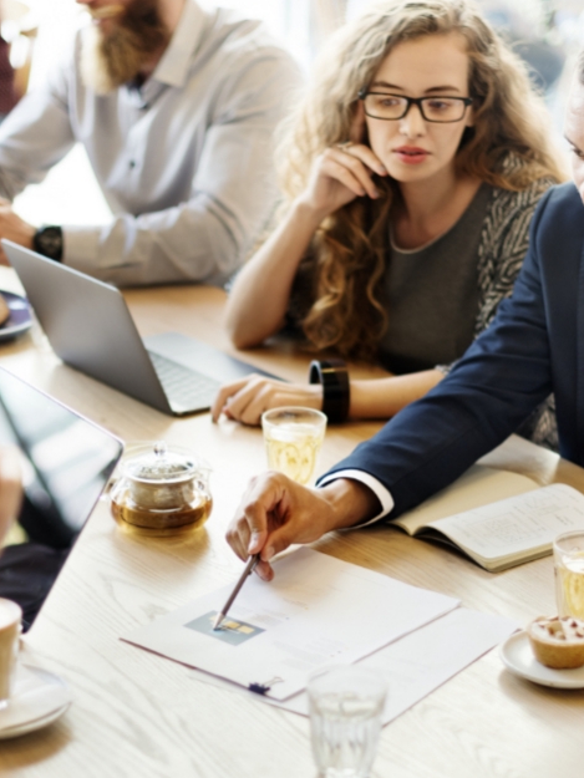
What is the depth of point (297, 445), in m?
1.760
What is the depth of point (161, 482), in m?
1.596
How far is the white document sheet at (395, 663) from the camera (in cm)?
130.1
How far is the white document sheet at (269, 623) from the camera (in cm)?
136.8
